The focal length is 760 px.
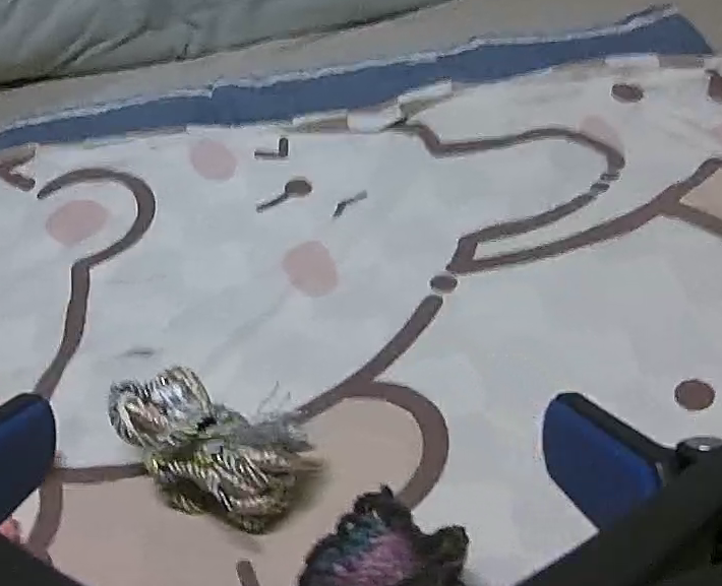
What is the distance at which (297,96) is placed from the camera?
1.864 ft

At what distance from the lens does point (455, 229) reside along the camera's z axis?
0.43 meters

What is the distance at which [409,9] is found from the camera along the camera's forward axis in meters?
0.68

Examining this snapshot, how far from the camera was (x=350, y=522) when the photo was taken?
245 millimetres

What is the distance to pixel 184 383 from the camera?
341mm

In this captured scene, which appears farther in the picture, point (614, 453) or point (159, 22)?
point (159, 22)

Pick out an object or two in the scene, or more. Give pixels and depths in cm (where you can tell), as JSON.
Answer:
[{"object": "striped twisted hair tie", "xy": [219, 448]}, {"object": "dark purple scrunchie", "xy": [381, 555], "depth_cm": 23.7}]

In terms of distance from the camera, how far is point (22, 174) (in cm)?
51.0

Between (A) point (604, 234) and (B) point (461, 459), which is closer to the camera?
(B) point (461, 459)

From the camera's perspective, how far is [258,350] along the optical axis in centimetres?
38.9

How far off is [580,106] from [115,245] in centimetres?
32.3

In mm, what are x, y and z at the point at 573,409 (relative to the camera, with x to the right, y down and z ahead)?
(35, 20, 122)

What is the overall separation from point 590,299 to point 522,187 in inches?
3.93

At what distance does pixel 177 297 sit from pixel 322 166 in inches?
5.32

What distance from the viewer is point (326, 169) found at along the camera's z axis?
1.607 feet

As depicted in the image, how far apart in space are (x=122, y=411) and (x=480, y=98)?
1.072 feet

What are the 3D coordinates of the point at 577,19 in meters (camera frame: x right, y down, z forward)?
(0.195, -0.237, 0.623)

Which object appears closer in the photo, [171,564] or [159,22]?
[171,564]
